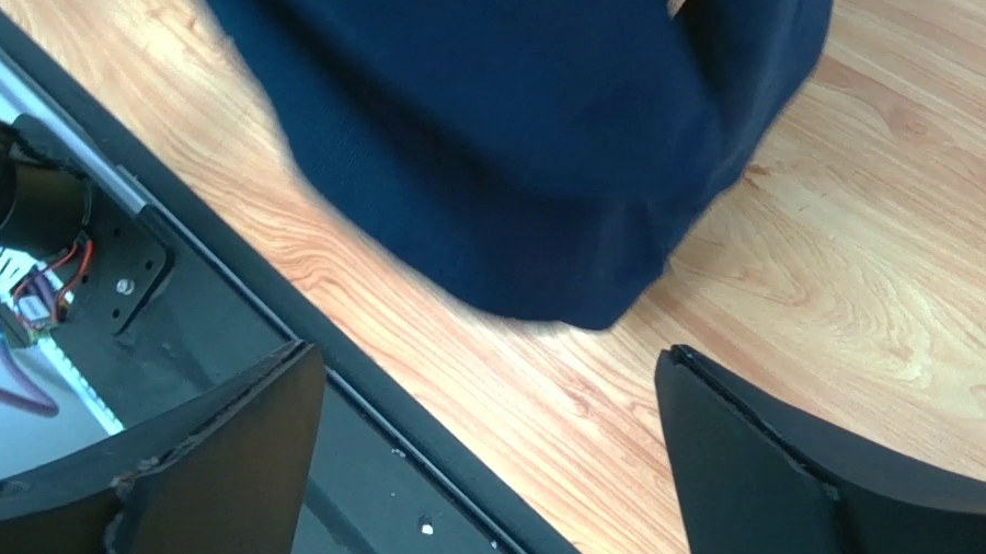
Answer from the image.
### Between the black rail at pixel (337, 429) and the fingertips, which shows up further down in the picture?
The black rail at pixel (337, 429).

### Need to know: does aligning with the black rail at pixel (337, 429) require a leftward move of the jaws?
Yes.

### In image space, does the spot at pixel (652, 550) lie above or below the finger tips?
Below.

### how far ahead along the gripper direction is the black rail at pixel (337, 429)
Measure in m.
0.110 metres.

